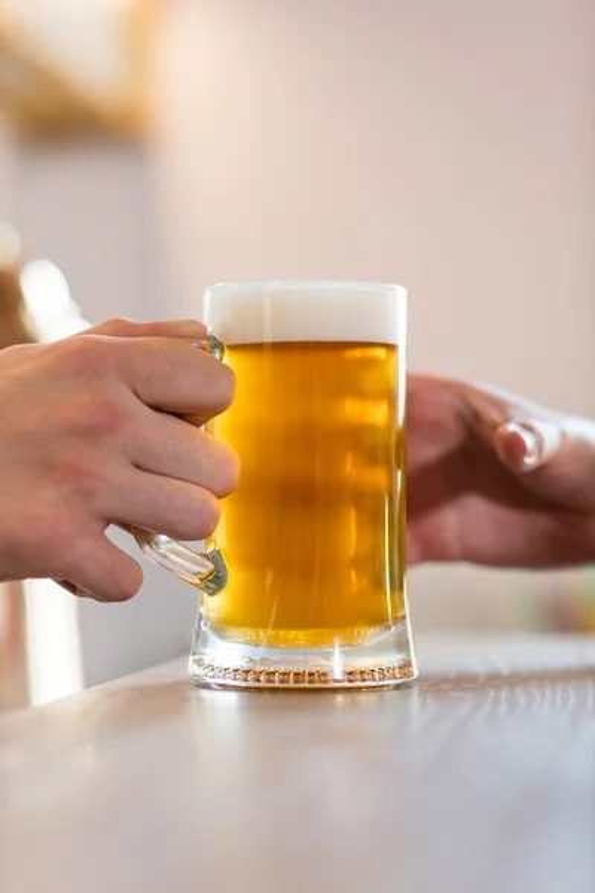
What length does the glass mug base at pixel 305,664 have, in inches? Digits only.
3

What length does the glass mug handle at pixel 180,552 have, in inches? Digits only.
4

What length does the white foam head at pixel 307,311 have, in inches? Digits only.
3

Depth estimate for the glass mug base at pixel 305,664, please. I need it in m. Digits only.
0.67

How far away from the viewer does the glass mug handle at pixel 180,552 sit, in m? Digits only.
0.66

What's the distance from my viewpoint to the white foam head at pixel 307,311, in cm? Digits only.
68

